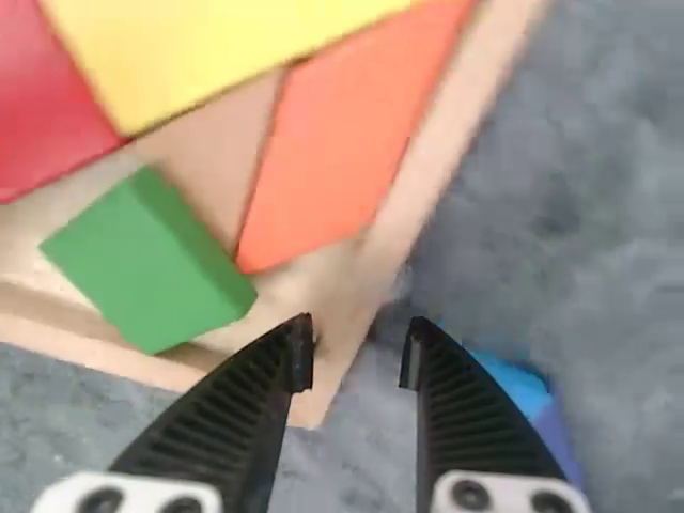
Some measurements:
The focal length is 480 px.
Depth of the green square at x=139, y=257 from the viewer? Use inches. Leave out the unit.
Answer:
4
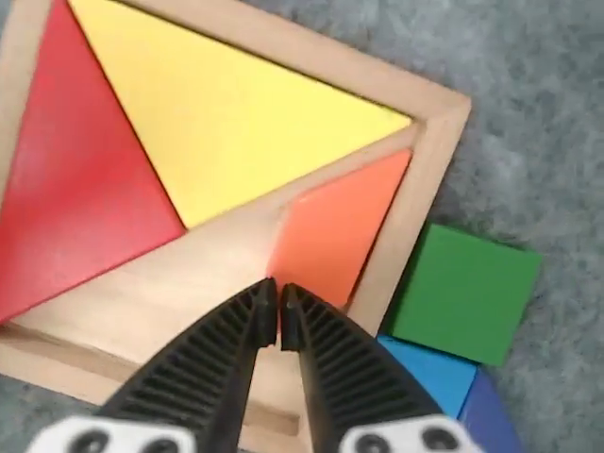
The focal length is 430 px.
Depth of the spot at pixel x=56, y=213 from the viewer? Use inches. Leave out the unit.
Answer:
5
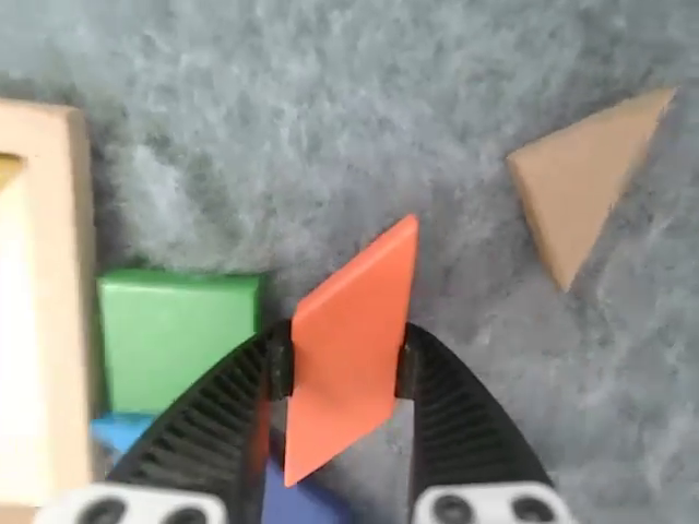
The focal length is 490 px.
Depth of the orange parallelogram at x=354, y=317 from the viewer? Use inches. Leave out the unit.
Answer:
4
